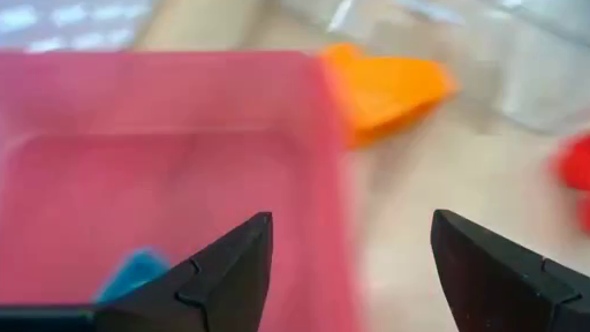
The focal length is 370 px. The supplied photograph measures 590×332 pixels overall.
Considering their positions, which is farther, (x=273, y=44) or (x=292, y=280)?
(x=273, y=44)

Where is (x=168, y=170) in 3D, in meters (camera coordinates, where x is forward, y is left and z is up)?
(0.215, 0.070, -0.002)

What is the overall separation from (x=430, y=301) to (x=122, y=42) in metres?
0.23

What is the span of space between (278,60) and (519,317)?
0.14 meters

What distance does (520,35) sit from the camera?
25.9cm

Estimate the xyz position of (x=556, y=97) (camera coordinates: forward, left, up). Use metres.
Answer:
(0.244, -0.181, 0.048)

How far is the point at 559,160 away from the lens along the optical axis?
0.716 ft

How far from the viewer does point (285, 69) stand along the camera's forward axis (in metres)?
0.17

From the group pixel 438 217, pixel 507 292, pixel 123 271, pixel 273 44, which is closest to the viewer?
pixel 507 292

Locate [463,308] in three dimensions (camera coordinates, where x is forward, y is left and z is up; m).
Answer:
(0.084, -0.039, -0.033)

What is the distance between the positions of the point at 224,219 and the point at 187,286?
0.14 metres

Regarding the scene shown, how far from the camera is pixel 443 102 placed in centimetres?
23.8

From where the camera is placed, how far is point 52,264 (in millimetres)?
197

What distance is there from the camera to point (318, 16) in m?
0.25

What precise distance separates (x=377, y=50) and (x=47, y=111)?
195 mm

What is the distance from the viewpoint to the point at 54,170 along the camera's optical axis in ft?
0.69

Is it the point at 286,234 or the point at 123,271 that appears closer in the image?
the point at 123,271

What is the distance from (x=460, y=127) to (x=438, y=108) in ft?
0.06

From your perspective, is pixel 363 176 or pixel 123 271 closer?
pixel 123 271

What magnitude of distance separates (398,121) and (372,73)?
3.1 centimetres

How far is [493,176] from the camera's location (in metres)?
0.22

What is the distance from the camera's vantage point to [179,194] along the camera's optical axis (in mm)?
211

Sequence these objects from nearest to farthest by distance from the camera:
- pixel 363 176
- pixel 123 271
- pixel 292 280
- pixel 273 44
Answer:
pixel 123 271
pixel 292 280
pixel 363 176
pixel 273 44
